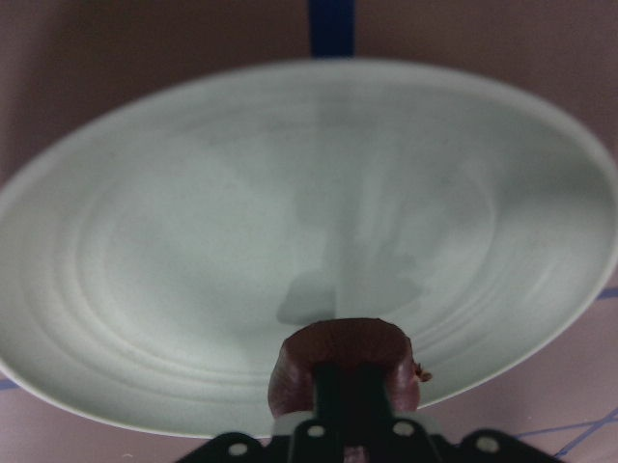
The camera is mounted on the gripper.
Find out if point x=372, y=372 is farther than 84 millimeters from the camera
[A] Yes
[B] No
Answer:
A
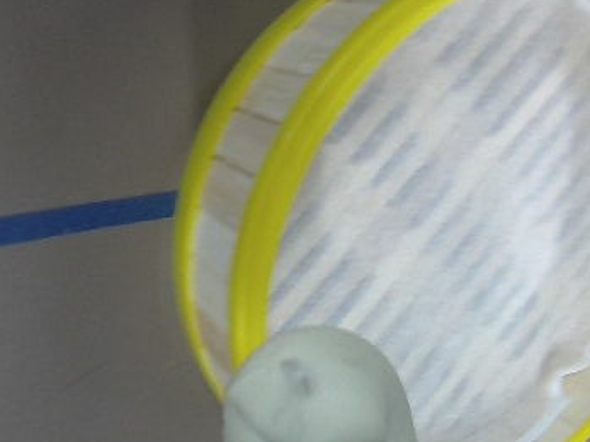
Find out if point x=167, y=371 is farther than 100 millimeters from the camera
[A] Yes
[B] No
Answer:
A
